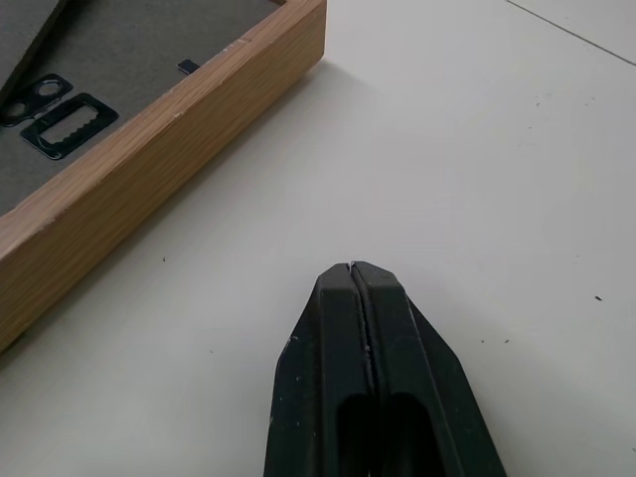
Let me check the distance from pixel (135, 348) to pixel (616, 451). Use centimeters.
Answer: 11.3 cm
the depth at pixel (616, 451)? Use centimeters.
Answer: 8.6 cm
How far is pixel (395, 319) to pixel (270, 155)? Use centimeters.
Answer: 8.0 cm
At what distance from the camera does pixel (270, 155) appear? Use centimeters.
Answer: 13.0 cm
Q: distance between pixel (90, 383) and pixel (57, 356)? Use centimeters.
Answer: 1.2 cm
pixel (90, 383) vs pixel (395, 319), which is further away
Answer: pixel (90, 383)
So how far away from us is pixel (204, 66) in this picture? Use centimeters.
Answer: 11.3 cm
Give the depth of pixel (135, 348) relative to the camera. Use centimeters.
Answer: 9.6 cm
